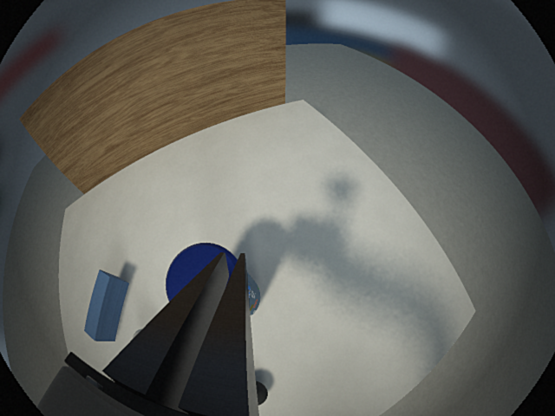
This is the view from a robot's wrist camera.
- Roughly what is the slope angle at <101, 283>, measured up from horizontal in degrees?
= 1
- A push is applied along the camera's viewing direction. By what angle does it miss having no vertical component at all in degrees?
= 59
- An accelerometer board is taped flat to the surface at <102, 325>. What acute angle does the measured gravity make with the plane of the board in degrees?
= 0
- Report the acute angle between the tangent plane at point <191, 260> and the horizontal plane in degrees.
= 0
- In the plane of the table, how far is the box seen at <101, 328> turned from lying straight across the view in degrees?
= 79
